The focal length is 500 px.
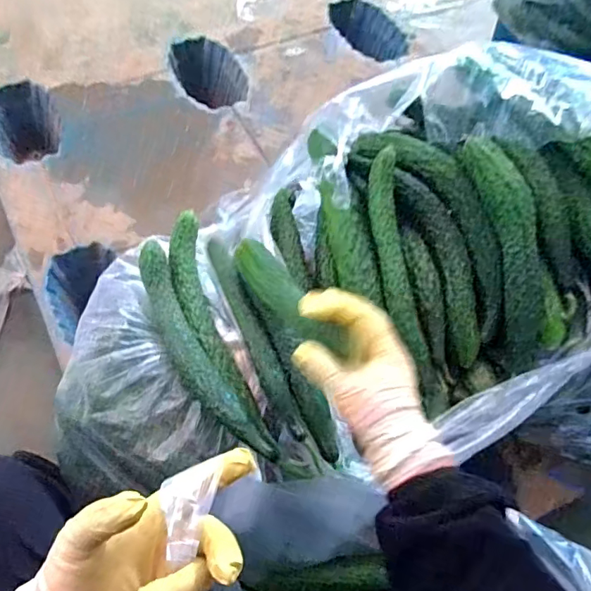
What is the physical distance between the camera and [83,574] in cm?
25.4

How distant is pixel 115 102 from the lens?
1084 millimetres

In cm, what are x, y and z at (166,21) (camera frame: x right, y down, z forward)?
(-37.0, -73.5, 149.6)

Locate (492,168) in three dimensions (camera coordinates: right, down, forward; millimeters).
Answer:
(210, -130, 620)

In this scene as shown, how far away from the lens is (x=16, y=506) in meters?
0.412

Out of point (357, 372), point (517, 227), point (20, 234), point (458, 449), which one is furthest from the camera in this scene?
point (20, 234)

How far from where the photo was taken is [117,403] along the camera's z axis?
1.629 ft

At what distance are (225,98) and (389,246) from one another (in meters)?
0.842

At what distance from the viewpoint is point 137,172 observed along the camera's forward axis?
97.5cm

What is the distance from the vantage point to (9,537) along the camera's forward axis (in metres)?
0.401

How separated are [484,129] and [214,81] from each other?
825mm

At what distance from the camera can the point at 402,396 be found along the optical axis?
39.4 centimetres

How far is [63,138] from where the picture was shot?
1024 millimetres

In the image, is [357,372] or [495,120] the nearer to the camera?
[357,372]

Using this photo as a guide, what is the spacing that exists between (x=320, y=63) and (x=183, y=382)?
940 millimetres

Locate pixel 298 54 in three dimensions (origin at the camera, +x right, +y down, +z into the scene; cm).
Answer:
(-0.8, -52.0, 124.4)

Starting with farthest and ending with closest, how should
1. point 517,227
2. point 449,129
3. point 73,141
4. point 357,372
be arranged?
point 73,141 > point 449,129 > point 517,227 > point 357,372

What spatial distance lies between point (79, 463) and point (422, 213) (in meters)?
0.500

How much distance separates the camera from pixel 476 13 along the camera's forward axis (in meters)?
1.723

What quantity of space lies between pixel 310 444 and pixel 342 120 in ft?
1.148

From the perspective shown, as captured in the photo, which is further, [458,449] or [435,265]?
[435,265]

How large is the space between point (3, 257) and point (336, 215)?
0.748 meters

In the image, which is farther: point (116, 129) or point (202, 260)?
point (116, 129)
